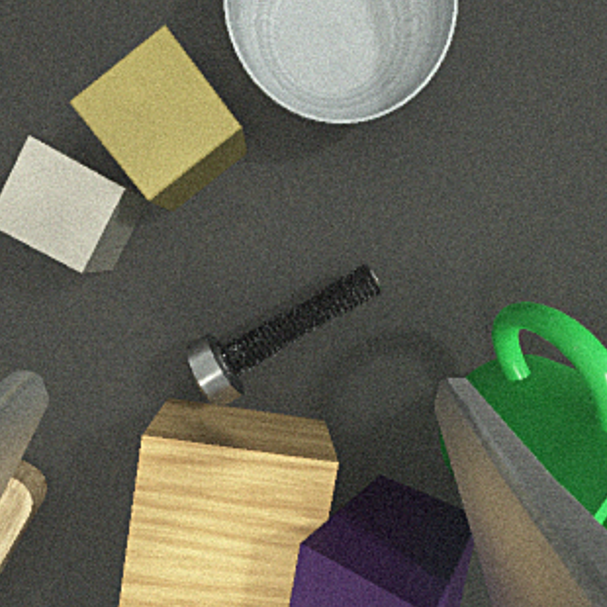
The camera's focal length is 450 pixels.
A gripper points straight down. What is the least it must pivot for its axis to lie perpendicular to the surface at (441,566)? 89°.
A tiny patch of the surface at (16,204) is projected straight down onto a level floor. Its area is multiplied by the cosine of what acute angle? 0°.
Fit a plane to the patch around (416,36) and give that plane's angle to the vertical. 45°.
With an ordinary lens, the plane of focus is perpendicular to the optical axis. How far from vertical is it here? 82°.
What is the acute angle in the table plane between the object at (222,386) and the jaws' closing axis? 31°.
